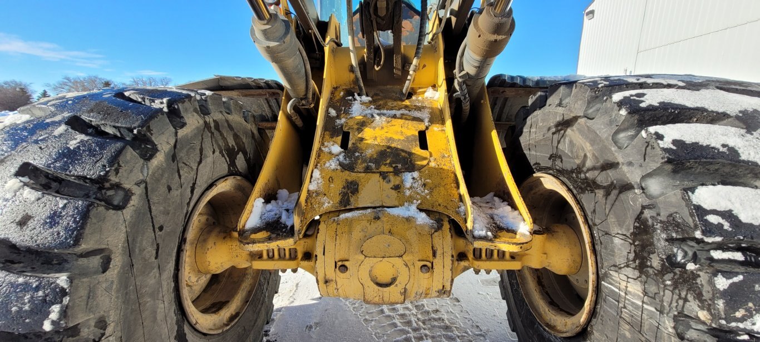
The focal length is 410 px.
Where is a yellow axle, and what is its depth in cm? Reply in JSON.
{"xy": [388, 193], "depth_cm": 164.2}
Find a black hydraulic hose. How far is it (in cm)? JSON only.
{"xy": [461, 83], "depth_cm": 182.9}
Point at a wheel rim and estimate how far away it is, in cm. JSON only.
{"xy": [548, 286], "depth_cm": 199.1}
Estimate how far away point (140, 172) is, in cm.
132.2
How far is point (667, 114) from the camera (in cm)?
129.8
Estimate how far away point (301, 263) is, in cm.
164.6
